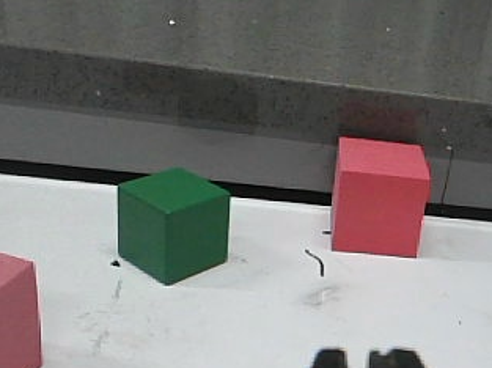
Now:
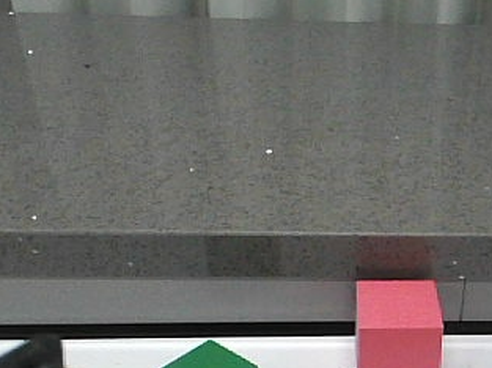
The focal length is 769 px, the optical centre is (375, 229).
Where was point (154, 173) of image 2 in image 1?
[131, 20]
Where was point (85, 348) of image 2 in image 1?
[39, 183]
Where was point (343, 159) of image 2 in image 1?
[332, 36]
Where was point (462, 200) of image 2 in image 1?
[455, 77]
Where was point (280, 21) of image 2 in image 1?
out of view
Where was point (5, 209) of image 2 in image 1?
out of view
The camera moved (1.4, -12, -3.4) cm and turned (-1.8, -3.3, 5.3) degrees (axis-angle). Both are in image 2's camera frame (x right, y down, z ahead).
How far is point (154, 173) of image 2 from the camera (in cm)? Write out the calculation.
Same point in image 1: (131, 20)
Lens distortion: small
With the camera's turn undone = (131, 20) rotated by (1.8, 3.3, -5.3) degrees = (158, 19)
Disparity in y = 19 − 173 = -154 px
Pixels from centre = 19 − 229 = -210 px
Depth = (focal length × move down − pixels from centre × move ahead) ÷ disparity = (769 × (-12) − (-210) × (-3.4)) ÷ (-154) = (-9228 − 714) ÷ (-154) = -9942 ÷ (-154) = 64.6 cm
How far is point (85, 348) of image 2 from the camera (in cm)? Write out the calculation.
Same point in image 1: (39, 183)
Lens distortion: small
With the camera's turn undone = (39, 183) rotated by (1.8, 3.3, -5.3) degrees = (86, 189)
Disparity in y = 189 − 348 = -159 px
Pixels from centre = 189 − 229 = -40 px
Depth = (focal length × move down − pixels from centre × move ahead) ÷ disparity = (769 × (-12) − (-40) × (-3.4)) ÷ (-159) = (-9228 − 136) ÷ (-159) = -9364 ÷ (-159) = 58.9 cm
